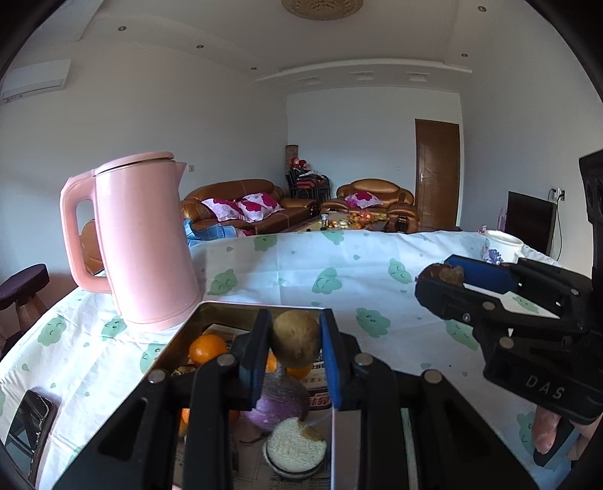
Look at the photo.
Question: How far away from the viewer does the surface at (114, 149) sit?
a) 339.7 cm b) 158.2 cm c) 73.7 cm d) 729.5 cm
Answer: b

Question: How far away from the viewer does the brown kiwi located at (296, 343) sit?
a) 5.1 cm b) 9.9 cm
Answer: b

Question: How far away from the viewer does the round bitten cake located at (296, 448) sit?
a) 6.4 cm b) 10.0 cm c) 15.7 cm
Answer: b

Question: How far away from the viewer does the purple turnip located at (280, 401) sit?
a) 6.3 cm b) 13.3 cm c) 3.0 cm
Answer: b

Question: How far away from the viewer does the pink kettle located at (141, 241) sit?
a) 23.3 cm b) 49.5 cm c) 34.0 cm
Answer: a

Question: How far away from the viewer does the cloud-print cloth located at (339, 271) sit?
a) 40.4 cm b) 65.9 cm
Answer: a

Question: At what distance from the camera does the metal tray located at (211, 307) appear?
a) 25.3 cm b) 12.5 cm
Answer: a

